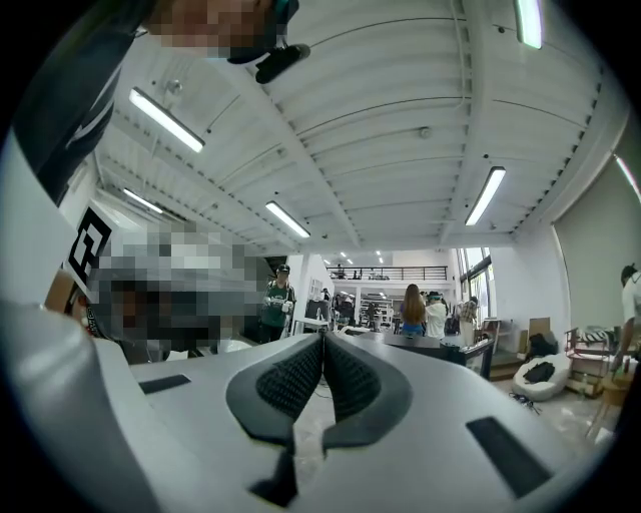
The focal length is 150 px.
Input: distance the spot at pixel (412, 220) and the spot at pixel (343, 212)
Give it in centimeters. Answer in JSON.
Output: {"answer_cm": 151}
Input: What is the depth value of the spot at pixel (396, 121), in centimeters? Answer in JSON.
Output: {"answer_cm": 128}
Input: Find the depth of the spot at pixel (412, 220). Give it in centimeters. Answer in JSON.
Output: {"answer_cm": 293}
